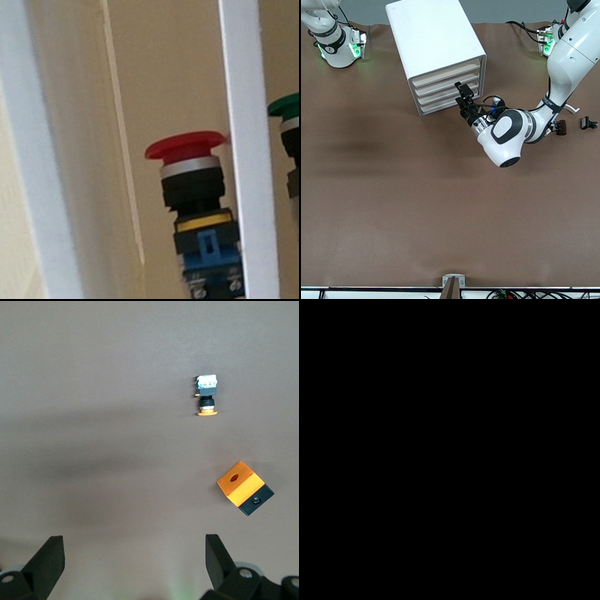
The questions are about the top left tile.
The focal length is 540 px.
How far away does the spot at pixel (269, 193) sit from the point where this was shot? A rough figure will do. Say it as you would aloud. eighteen centimetres
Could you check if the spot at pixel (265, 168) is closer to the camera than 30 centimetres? yes
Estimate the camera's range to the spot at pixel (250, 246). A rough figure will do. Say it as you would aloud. eighteen centimetres
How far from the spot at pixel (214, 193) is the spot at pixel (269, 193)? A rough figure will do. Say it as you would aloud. nine centimetres
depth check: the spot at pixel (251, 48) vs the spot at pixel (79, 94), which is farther the spot at pixel (79, 94)
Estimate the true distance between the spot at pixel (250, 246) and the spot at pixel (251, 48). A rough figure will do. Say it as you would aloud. seven centimetres
